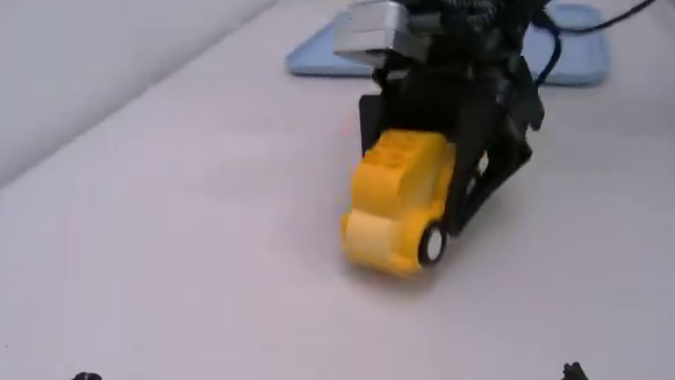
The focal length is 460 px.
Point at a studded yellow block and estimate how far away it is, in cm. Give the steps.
Pixel: (390, 227)
Opposite edges: (389, 271), (405, 130)
Apparent span = sqrt((405 - 389)^2 + (271 - 130)^2) = 142 px
True span: about 8.6 cm
Distance = focal length * true span / apparent span = 460 * 8.6 / 142 = 27.9 cm
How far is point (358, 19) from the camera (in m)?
0.240
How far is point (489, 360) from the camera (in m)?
0.233
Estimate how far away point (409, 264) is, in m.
0.254
